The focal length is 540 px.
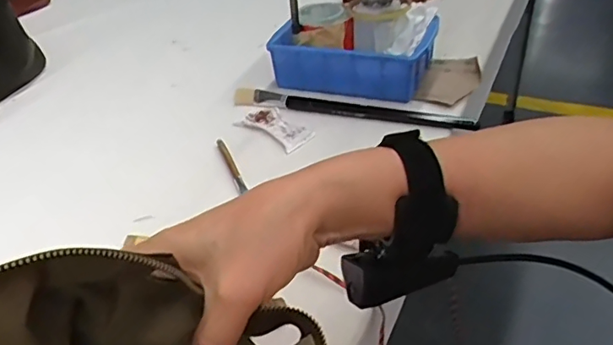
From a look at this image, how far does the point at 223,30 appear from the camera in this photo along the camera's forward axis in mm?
842

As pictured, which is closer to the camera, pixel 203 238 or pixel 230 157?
pixel 203 238

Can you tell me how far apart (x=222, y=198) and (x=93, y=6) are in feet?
2.26

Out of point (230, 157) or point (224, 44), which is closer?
point (230, 157)

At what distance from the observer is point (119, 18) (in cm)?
98.2

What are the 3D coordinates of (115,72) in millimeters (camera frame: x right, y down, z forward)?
(-284, -149, 803)

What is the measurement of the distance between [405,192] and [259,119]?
38.0 centimetres

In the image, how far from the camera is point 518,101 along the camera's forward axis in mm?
1878

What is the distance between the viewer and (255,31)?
2.620 feet

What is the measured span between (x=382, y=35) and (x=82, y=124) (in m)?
0.41

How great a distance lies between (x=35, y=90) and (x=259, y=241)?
63.5cm

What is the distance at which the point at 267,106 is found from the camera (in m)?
0.67

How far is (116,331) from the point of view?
27.0cm

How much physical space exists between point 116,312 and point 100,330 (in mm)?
12

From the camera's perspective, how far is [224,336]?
0.27m

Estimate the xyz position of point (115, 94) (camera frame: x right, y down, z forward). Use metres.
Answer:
(-0.270, -0.110, 0.763)

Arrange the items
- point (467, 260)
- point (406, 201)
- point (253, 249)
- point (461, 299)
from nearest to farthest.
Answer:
point (253, 249) → point (406, 201) → point (467, 260) → point (461, 299)

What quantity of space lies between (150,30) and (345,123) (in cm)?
45.8

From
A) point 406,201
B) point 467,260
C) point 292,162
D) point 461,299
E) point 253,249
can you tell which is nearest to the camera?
point 253,249

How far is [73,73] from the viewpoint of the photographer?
807 mm

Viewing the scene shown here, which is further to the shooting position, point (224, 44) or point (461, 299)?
point (224, 44)

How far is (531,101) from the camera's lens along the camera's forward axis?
1.87 metres

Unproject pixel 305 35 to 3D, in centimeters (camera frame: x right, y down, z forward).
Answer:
(-0.2, -17.4, 68.6)
